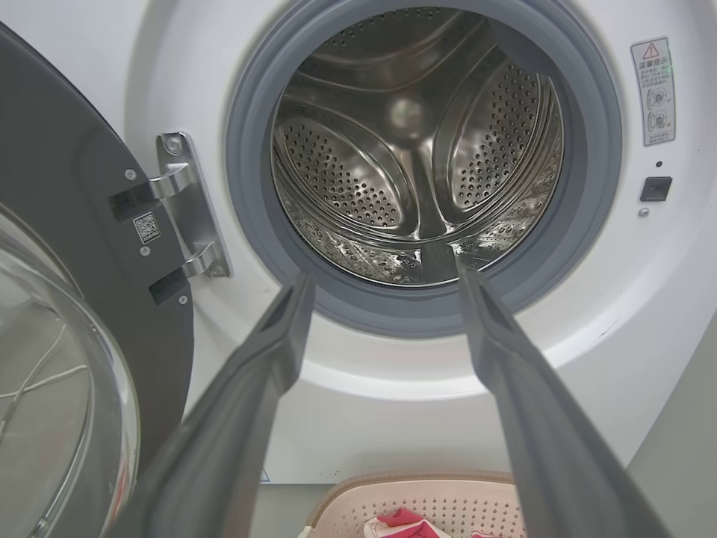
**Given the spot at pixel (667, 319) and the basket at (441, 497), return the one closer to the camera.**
the spot at pixel (667, 319)

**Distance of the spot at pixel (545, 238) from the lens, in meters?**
0.366 m

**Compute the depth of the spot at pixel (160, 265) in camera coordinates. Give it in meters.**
0.310 m

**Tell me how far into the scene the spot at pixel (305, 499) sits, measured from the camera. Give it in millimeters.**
581 mm

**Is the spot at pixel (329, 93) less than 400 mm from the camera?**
no

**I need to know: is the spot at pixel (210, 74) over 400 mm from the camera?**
no

